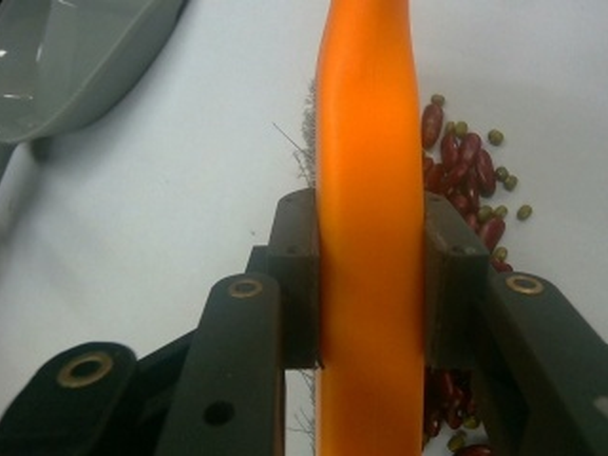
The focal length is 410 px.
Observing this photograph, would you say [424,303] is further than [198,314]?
No

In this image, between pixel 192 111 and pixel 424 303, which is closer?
pixel 424 303

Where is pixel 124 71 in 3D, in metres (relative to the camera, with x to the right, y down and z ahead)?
(-0.103, -0.091, 0.244)

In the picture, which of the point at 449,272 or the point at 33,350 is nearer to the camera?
the point at 449,272

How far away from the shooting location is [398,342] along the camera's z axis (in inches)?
2.80

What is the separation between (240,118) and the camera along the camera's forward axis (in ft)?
0.682

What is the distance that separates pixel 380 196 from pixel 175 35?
229mm

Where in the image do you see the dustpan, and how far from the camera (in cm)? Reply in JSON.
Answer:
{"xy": [52, 57], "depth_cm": 32.5}

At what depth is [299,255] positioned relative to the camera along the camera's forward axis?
0.065 metres

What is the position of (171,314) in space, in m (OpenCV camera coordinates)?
(-0.064, 0.043, 0.206)

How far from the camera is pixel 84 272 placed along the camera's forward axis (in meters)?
0.251

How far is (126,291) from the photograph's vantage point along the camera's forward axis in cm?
22.8

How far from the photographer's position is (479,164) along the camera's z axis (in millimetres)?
138

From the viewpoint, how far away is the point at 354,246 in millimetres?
70

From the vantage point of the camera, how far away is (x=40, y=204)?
294mm

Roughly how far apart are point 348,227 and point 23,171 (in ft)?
1.080

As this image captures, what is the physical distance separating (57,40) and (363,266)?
357mm
